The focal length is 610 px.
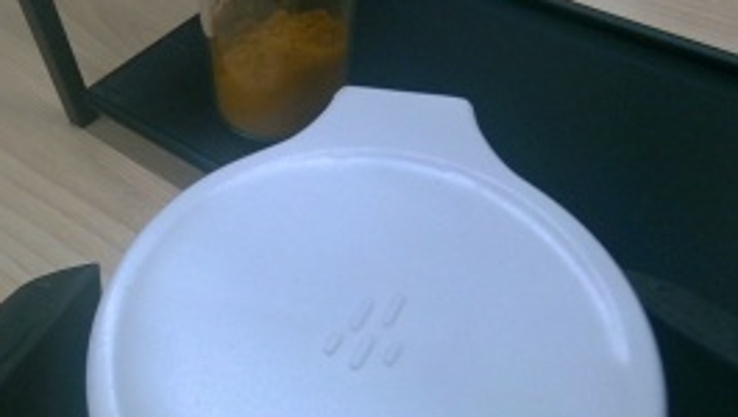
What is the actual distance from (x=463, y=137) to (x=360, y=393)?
46mm

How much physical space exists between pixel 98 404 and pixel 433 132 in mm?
63

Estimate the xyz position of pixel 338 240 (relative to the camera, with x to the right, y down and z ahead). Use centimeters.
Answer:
(-0.4, 0.4, 8.3)

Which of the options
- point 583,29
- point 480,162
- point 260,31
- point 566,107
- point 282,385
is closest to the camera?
point 282,385

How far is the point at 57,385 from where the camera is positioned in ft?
0.23

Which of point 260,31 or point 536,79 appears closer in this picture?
point 260,31

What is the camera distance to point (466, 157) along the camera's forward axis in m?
0.09

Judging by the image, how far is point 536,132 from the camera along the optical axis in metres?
0.31

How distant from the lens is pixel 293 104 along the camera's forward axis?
0.24 meters

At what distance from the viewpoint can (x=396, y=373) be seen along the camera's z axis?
7.1 centimetres

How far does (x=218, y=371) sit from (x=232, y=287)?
0.01 m

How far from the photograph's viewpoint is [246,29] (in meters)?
0.21

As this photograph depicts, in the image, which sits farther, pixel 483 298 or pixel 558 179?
pixel 558 179

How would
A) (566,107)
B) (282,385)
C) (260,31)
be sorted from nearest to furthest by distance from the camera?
(282,385) → (260,31) → (566,107)

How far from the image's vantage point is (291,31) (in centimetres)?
21.9

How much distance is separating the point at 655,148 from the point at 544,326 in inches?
10.36

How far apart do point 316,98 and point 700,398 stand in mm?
194

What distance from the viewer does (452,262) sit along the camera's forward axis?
82 millimetres

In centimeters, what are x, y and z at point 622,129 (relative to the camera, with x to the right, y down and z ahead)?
(12.2, -3.8, 31.9)

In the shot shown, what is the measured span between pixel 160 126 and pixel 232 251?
0.775 ft

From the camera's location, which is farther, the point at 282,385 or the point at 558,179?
the point at 558,179

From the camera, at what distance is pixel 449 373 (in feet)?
0.24

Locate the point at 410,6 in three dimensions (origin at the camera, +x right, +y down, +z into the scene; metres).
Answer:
(0.023, -0.120, 0.380)
